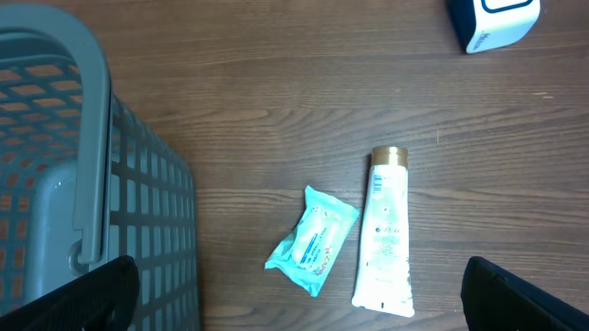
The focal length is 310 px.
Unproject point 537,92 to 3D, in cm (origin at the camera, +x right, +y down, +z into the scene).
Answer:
(36.2, -10.9, 45.2)

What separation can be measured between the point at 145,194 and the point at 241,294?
224 mm

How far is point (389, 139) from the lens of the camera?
454mm

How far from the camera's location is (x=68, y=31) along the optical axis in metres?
0.20

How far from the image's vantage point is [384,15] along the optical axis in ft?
1.62

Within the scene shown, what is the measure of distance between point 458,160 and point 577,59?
0.24 m

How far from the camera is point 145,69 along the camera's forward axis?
1.659 ft

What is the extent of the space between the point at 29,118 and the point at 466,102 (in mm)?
554

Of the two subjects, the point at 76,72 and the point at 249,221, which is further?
the point at 249,221

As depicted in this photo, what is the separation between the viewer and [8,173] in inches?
14.81

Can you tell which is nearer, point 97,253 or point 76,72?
point 97,253

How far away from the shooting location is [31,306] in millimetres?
64

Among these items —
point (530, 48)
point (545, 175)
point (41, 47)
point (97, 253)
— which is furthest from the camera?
point (530, 48)

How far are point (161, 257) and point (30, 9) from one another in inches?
8.51

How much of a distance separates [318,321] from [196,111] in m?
0.35

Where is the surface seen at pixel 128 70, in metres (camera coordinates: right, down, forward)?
(-0.275, -0.157, 0.508)

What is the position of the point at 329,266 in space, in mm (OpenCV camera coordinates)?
(46, 133, 405)

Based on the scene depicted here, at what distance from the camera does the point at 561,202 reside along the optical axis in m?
0.42

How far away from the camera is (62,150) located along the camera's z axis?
0.41m

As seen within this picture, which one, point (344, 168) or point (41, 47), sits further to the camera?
point (344, 168)

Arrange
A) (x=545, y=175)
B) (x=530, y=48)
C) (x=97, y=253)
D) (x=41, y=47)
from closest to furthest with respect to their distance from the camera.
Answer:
(x=97, y=253) → (x=41, y=47) → (x=545, y=175) → (x=530, y=48)

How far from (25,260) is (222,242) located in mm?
261

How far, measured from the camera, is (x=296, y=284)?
16.63 inches
